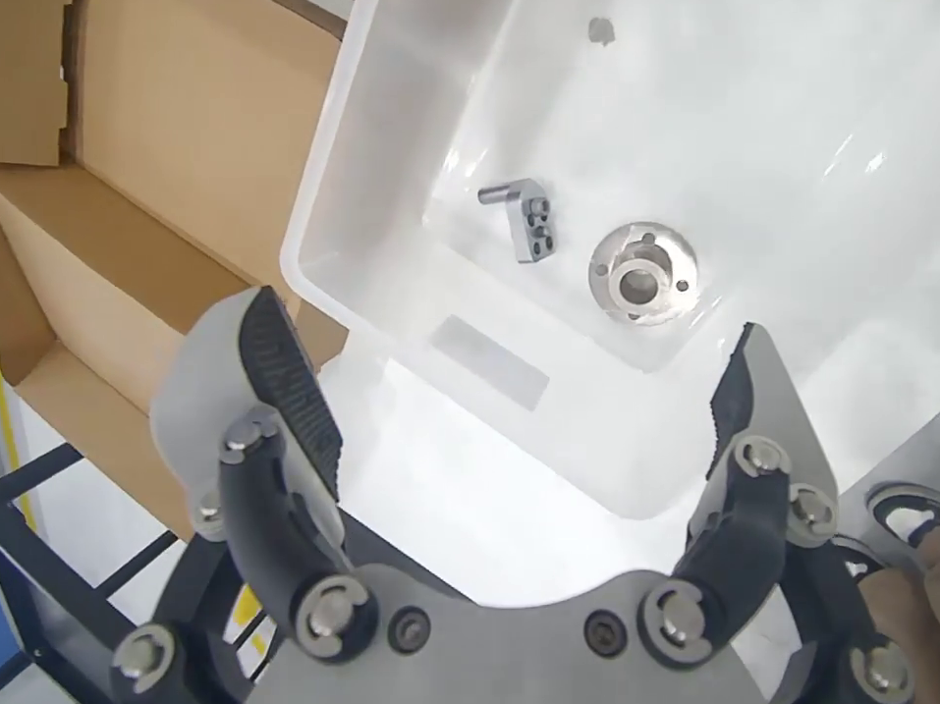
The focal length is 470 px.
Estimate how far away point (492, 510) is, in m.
0.363
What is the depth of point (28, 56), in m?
0.319
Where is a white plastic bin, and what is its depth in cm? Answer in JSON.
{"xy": [336, 176], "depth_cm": 21.2}
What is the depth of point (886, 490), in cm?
80.5
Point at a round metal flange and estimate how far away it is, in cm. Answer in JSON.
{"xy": [643, 273], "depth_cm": 23.7}
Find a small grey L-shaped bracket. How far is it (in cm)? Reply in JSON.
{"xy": [531, 224], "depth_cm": 24.6}
